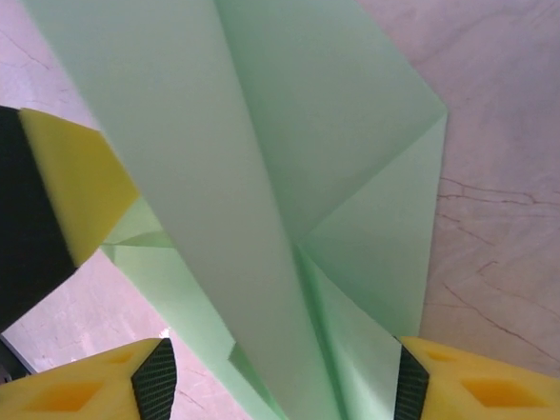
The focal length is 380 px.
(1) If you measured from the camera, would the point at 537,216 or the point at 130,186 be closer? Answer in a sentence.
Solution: Of the point at 537,216 and the point at 130,186, nearest the camera position is the point at 537,216.
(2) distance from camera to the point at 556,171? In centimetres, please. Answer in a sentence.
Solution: The point at 556,171 has a depth from the camera of 7.3 centimeters.
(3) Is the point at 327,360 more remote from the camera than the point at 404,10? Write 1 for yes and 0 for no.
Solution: 1
